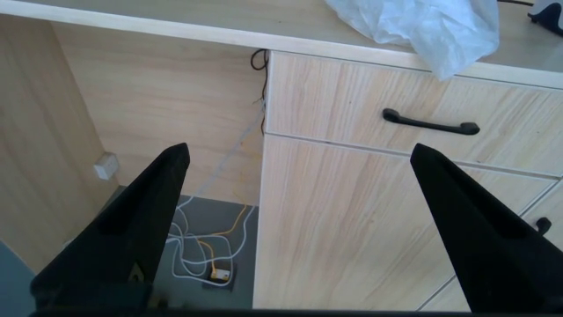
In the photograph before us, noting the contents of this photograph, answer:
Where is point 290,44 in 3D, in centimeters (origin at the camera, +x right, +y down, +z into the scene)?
(1.3, -13.9, 33.9)

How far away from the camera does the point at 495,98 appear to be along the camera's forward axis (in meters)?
0.354

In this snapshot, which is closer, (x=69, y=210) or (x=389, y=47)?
(x=389, y=47)

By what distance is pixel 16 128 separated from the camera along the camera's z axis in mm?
817

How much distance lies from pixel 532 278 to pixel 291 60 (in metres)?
0.323

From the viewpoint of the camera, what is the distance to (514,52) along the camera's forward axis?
1.158 ft

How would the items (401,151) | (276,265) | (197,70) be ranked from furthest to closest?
(197,70) → (276,265) → (401,151)

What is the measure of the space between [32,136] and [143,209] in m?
1.053

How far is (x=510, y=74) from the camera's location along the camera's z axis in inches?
13.21

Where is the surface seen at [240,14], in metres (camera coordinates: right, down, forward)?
(-0.049, -0.189, 0.368)

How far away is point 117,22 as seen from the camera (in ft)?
1.153

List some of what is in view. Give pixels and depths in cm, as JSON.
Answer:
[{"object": "bag", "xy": [422, 25], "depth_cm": 29.5}, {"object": "black handle", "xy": [432, 123], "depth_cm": 37.4}, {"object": "plug", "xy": [215, 273], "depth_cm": 109.3}]

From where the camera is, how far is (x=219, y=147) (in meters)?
1.112

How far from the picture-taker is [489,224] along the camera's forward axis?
0.278 feet

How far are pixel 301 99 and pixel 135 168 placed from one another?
1.092 metres

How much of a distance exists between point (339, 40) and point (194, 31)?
0.172 metres

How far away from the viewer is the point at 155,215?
0.092m

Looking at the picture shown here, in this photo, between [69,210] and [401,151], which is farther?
[69,210]
